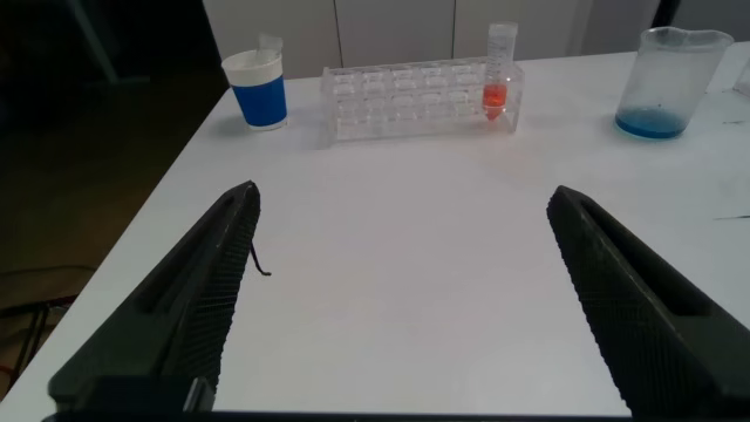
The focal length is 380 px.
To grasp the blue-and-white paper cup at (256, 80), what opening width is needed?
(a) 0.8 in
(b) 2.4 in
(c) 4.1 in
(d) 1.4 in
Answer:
b
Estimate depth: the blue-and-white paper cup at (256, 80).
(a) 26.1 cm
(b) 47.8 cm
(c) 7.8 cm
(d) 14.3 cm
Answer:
b
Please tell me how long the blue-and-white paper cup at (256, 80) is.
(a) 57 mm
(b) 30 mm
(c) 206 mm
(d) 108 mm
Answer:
d
